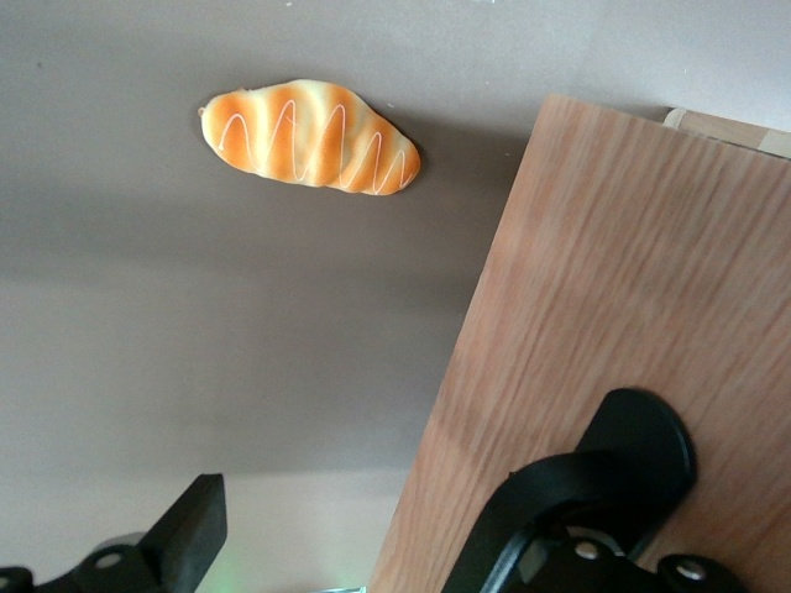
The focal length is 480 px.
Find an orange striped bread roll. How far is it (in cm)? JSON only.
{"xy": [309, 137], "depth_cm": 27.5}
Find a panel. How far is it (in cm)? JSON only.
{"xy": [593, 271], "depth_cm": 14.2}
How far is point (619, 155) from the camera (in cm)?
13.8
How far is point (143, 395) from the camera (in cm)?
37.4
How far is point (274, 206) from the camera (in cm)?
32.7
